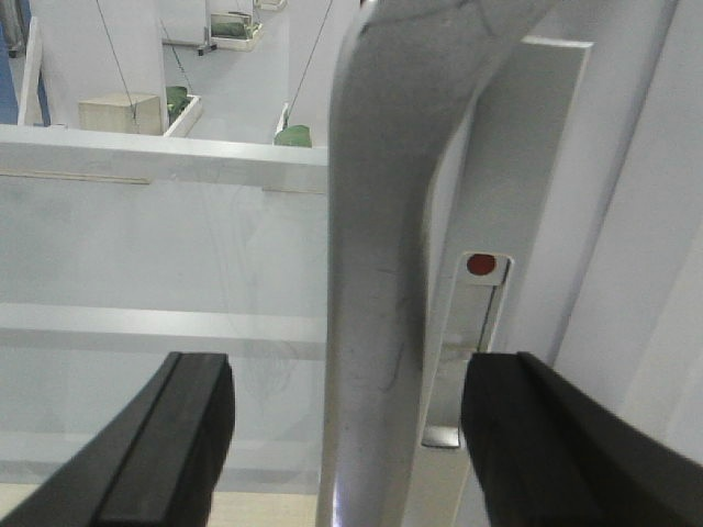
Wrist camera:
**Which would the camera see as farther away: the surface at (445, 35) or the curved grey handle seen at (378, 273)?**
The curved grey handle seen at (378, 273)

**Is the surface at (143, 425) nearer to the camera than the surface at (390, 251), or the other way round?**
The surface at (143, 425)

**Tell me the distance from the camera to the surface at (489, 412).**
Approximately 9.9 cm

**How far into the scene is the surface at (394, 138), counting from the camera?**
Approximately 9.6 cm

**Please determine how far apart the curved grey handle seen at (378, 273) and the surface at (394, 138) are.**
Approximately 3.0 cm

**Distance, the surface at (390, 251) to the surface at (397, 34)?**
Approximately 4.2 cm

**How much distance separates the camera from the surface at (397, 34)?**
Approximately 8.8 cm

